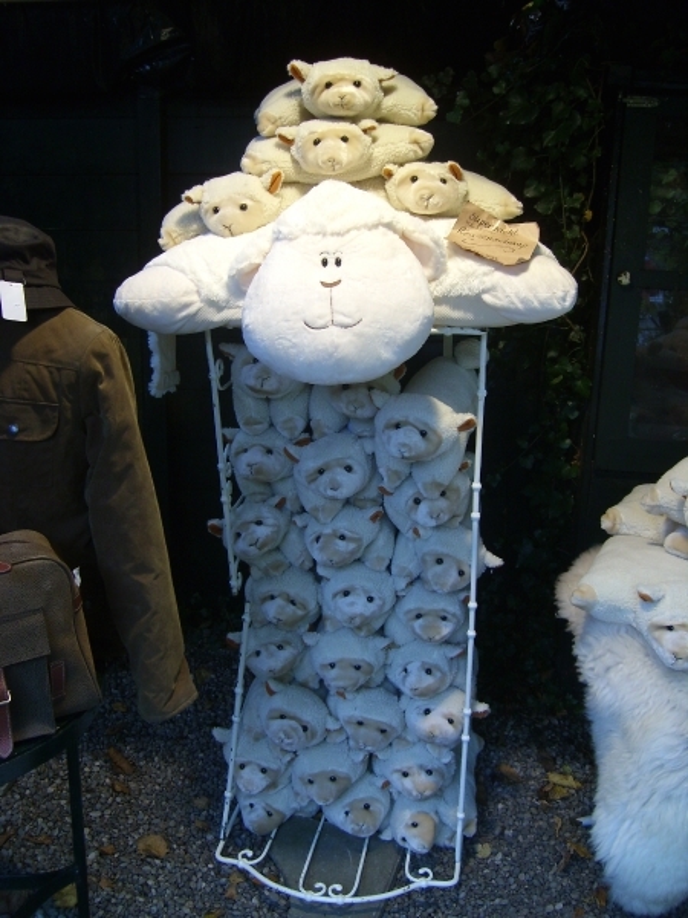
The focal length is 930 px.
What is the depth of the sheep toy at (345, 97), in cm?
182.6
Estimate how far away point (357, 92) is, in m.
1.76
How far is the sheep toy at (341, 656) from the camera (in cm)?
210.3
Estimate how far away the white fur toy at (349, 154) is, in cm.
183.0
